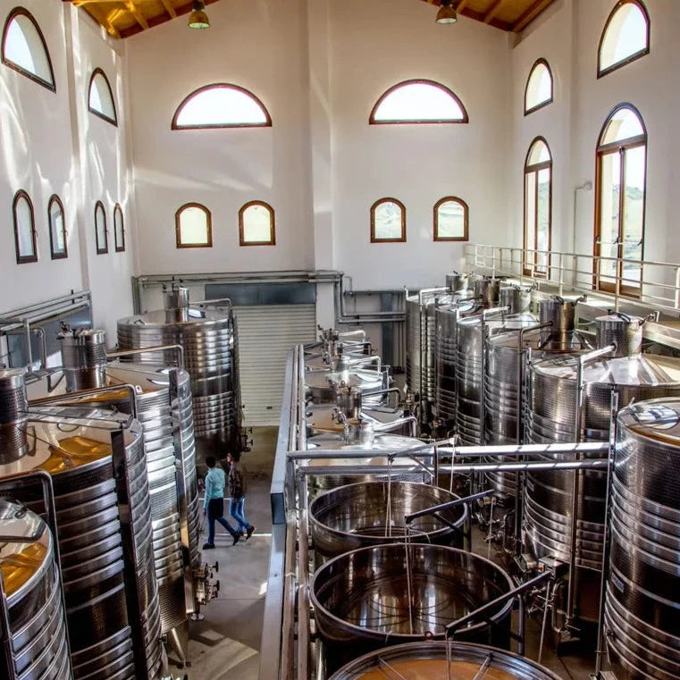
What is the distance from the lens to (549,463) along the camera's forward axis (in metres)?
4.45

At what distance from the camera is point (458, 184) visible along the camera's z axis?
1648 cm

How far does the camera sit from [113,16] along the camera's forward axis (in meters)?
14.3

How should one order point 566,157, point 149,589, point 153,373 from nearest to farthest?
point 149,589 → point 153,373 → point 566,157

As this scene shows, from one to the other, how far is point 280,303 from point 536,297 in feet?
22.2

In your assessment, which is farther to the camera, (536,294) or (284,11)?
(284,11)

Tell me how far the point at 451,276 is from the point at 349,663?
11311 mm

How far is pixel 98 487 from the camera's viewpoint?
4.46m

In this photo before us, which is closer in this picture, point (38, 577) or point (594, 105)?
point (38, 577)

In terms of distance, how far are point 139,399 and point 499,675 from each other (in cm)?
448

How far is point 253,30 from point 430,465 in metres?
13.4

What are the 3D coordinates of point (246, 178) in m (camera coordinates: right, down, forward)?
(-2.07, -3.56, 16.20)

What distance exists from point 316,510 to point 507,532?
173 inches

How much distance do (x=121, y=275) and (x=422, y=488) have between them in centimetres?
1190

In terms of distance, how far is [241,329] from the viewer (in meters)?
16.4

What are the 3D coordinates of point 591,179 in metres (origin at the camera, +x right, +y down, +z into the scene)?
(4.12, -2.64, 12.06)

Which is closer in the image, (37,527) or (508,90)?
(37,527)

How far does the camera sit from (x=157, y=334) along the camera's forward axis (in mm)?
11016

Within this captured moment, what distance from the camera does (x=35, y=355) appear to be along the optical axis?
10039 millimetres

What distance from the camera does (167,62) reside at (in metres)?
15.8

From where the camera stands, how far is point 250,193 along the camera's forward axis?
639 inches

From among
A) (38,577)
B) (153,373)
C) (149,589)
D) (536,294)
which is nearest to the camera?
(38,577)

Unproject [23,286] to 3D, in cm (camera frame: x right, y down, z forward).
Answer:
(-429, -73, 998)
